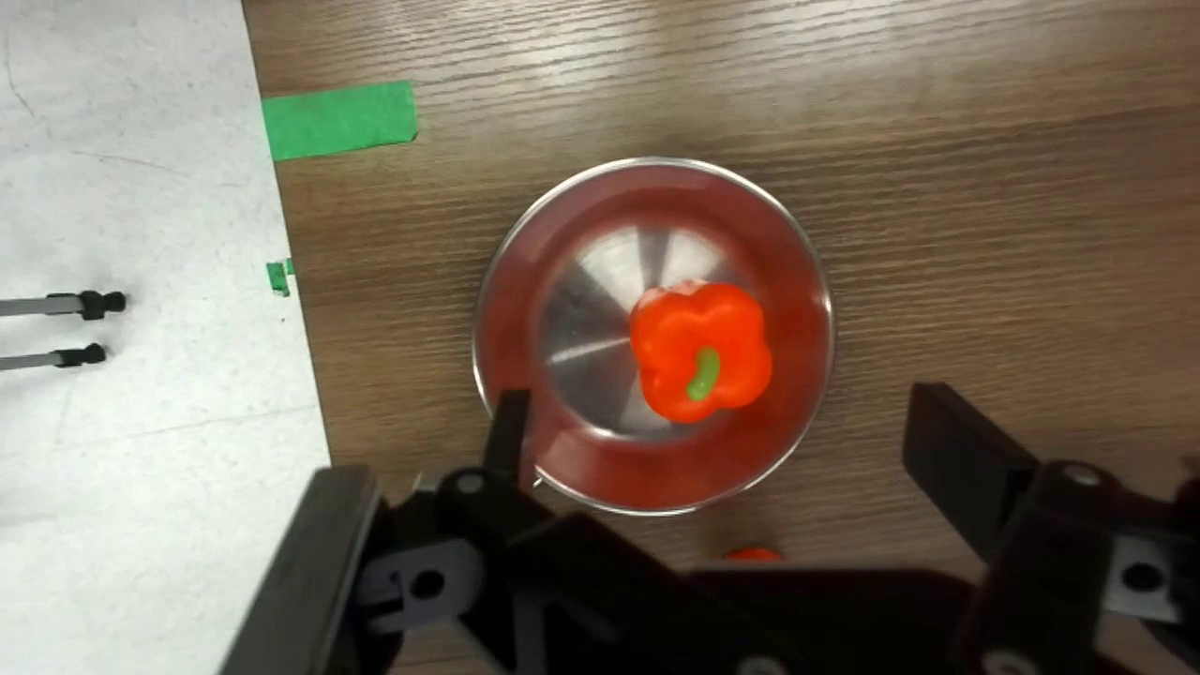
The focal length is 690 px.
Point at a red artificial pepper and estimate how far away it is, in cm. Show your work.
Pixel: (701, 352)
Edges: (687, 283), (714, 411)
Span in the image = sqrt((714 - 687)^2 + (411 - 283)^2) = 131 px
Physical span: about 4.7 cm
Depth = focal length * physical span / span in the image = 690 * 4.7 / 131 = 24.8 cm
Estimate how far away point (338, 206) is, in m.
0.280
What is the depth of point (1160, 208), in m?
0.278
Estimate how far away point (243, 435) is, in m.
1.009
